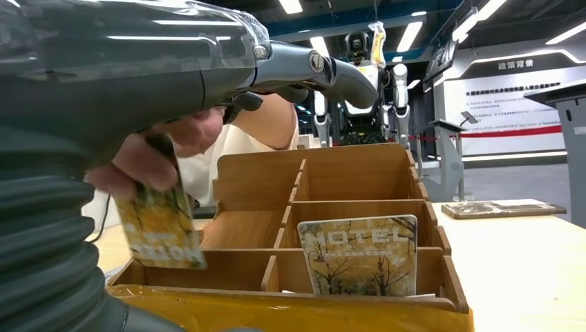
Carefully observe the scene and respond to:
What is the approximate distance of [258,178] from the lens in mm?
309

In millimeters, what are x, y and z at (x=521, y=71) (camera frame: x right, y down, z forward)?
(4145, -1770, 5393)

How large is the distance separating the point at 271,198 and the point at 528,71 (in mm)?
6860

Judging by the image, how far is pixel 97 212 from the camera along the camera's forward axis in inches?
22.92

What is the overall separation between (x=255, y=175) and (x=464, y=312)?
21.9 cm

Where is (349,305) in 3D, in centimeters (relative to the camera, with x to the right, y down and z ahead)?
(2.7, 6.8, 14.7)

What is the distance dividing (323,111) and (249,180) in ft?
6.134

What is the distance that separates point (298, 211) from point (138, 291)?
11.7 centimetres

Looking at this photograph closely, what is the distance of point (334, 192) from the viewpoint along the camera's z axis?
29.8cm

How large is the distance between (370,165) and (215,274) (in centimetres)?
16.9

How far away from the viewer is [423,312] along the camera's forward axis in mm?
140

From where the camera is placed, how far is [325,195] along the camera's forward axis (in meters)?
0.300

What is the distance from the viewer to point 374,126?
2.088 meters

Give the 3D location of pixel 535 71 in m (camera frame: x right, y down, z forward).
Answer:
(4.356, -1.748, 5.324)

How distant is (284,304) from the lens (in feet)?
0.508

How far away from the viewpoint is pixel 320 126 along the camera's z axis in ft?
6.984

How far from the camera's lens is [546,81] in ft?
17.318
